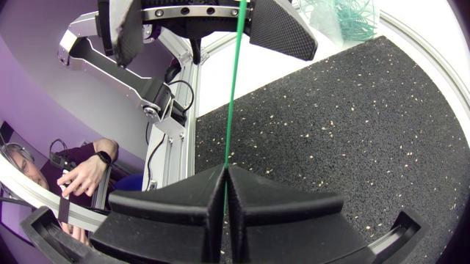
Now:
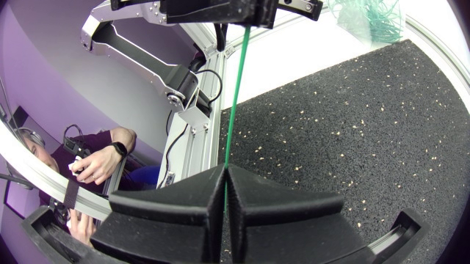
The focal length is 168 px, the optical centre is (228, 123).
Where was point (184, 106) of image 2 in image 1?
[160, 117]
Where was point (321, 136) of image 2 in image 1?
[290, 140]
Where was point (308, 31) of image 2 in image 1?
hidden
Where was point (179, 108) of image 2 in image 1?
[155, 120]
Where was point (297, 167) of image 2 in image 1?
[268, 170]
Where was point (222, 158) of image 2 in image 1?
[199, 165]
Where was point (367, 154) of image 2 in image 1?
[337, 154]
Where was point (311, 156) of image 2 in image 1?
[280, 159]
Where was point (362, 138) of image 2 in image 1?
[331, 139]
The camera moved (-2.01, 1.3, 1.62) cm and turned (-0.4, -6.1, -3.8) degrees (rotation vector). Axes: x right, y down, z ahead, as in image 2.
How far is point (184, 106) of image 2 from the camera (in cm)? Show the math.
Same point in image 1: (160, 117)
Lens distortion: small
With the camera's turn undone = (160, 117) rotated by (0.4, 6.1, 3.8) degrees = (181, 112)
Parallax in y = 112 - 106 = 6 px, too small to triangulate
Depth ≈ 36.5 cm
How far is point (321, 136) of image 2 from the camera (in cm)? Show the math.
Same point in image 1: (290, 140)
Lens distortion: too large to triangulate
Depth ≈ 24.7 cm
